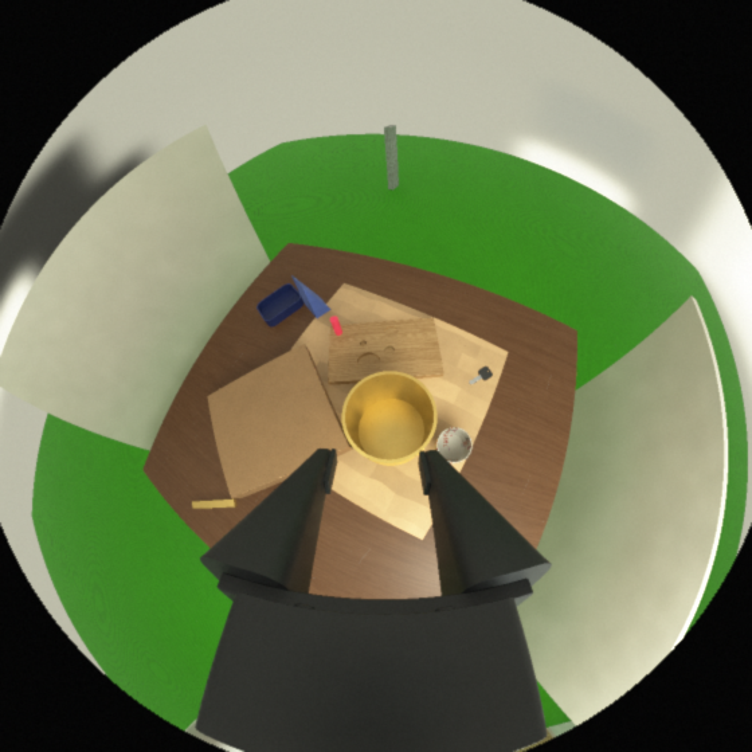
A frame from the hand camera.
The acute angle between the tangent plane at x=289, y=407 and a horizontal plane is 0 deg.
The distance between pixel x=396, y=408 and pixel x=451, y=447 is 10.0 cm.
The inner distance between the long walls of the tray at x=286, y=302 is 6.1 cm.
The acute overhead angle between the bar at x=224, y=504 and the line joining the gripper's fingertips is 15 deg.
